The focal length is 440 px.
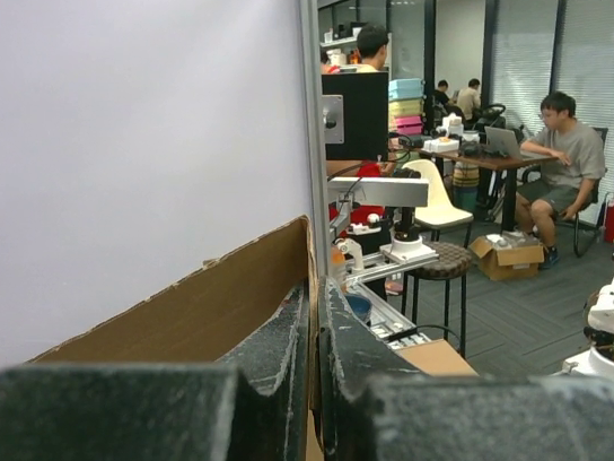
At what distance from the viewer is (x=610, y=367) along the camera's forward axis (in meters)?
0.840

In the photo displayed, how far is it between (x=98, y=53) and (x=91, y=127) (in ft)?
0.386

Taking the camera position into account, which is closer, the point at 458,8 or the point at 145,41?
the point at 145,41

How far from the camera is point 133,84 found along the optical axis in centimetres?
74.5

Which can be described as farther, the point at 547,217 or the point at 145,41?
the point at 547,217

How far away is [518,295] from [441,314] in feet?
2.126

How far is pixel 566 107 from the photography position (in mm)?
2818

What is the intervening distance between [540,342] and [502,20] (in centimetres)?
333.6

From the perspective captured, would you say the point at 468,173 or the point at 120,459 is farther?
the point at 468,173

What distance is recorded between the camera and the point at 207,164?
0.827 meters

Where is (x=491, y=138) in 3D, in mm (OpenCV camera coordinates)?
(1346, -671, 3177)

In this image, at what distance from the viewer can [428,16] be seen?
479.3cm

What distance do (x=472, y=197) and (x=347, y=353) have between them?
4.275 m

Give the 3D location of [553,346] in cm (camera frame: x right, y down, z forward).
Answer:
(130.0, 61.1, 228.2)

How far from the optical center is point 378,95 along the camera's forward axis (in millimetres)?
989

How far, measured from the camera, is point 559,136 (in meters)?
3.005

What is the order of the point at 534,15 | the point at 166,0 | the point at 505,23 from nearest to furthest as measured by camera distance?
the point at 166,0 → the point at 534,15 → the point at 505,23

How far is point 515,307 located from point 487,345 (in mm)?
490

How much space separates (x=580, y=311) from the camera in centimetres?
258.1

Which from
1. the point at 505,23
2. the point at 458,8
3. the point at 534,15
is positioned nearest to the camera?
the point at 534,15

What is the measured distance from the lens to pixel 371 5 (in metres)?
5.484

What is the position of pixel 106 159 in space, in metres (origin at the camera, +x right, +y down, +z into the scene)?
(-0.342, -0.121, 0.761)

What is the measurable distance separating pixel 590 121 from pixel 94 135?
403.4cm
